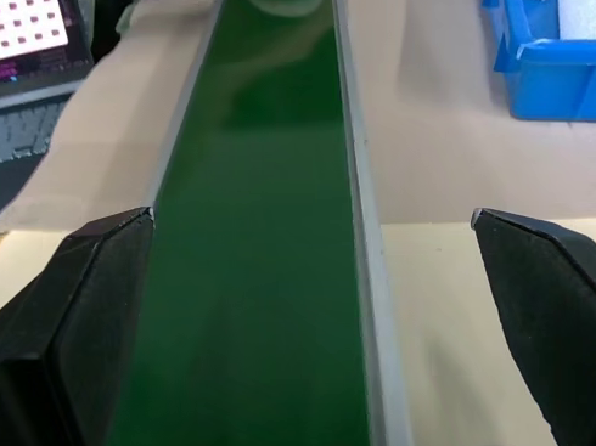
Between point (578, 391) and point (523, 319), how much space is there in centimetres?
1.7

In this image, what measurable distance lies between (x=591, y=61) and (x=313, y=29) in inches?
6.42

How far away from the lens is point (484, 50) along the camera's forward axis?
0.393m

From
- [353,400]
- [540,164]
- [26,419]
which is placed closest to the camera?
[26,419]

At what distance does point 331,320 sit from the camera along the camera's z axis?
0.142 m

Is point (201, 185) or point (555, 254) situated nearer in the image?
point (555, 254)

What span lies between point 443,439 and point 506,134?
0.678 feet

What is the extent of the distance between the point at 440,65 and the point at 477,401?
27.7 cm

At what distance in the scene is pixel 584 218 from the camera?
0.258 metres

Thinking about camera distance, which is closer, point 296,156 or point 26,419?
point 26,419

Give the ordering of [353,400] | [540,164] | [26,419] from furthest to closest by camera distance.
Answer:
[540,164], [353,400], [26,419]

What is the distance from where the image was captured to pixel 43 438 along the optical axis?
6.4 cm

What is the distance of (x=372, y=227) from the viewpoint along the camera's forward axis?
0.553 feet

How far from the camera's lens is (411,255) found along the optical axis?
247mm

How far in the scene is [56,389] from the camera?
0.060 metres

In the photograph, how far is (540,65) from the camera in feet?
0.956

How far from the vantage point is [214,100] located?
22.6cm

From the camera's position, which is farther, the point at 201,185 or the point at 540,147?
the point at 540,147

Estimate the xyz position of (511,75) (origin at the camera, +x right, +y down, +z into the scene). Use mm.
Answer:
(144, -100, 325)

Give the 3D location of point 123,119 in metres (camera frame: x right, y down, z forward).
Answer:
(-0.134, -0.080, 0.358)

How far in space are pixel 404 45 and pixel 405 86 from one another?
69 mm

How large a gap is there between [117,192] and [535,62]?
26.7 centimetres

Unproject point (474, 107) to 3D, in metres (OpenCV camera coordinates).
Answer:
(0.123, -0.081, 0.337)
